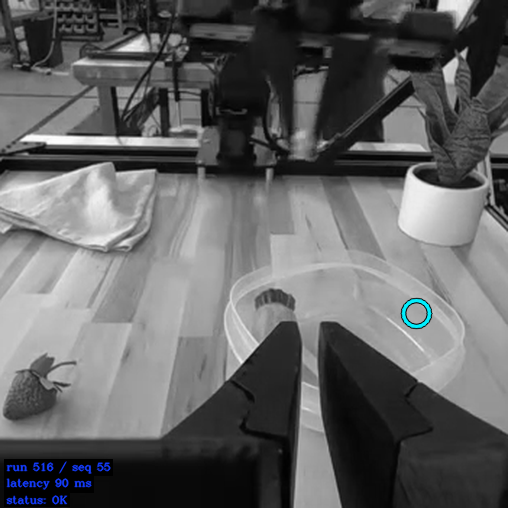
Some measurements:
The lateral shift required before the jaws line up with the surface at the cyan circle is 4.8 inches right.
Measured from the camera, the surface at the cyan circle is 17.3 inches away.
